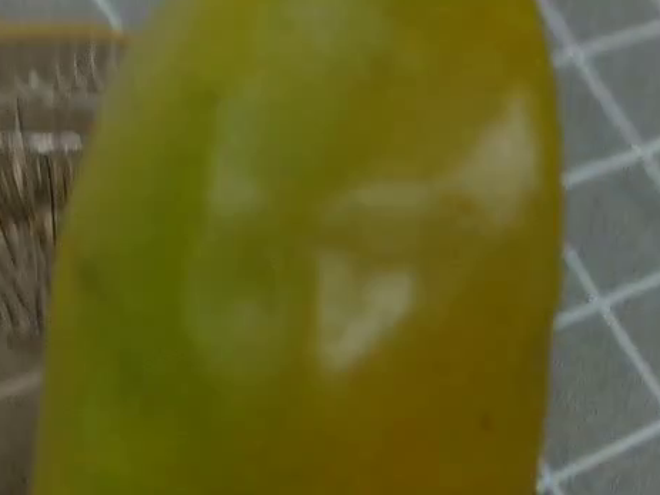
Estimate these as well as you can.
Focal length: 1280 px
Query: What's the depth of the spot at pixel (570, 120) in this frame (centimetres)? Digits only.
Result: 42.7
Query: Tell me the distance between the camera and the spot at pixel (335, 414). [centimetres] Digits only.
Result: 7.9
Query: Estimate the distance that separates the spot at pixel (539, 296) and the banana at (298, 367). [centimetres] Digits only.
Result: 1.8
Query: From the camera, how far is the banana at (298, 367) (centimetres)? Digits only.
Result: 7.8
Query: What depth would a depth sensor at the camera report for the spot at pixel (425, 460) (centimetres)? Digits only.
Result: 8.2
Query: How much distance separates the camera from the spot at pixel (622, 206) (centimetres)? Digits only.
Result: 41.8
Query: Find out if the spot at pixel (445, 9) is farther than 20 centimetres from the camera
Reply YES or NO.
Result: NO.
